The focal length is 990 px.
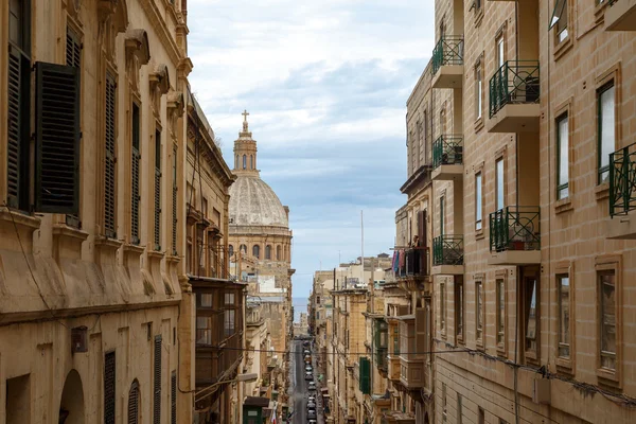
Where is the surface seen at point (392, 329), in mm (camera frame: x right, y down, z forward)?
(3167, 4964, 41844)

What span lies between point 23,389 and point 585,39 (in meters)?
9.23

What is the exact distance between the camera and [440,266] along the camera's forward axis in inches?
966

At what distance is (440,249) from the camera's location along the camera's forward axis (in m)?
24.7

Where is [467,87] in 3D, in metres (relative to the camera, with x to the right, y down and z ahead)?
(3.58, -2.98, 23.59)

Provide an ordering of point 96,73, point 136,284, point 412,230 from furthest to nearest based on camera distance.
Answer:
point 412,230 > point 136,284 > point 96,73

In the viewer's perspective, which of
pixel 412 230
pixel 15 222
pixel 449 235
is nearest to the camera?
pixel 15 222

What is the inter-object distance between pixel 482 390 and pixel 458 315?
13.4 feet

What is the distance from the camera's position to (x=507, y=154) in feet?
62.1

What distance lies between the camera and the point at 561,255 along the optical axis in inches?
612

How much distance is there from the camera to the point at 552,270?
16.0 meters

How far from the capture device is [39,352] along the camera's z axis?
9.63 m

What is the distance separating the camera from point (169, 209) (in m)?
19.6

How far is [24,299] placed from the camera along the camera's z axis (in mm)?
8805

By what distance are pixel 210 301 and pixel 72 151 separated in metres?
16.4

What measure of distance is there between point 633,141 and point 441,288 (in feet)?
52.4

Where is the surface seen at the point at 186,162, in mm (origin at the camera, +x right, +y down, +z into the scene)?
(-3051, -1140, 22828)

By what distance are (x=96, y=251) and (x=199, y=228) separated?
53.3ft

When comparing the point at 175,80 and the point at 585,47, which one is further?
the point at 175,80

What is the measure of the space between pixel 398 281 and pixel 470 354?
12.4 m

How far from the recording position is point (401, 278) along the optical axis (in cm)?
3350

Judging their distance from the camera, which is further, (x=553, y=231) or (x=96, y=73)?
(x=553, y=231)
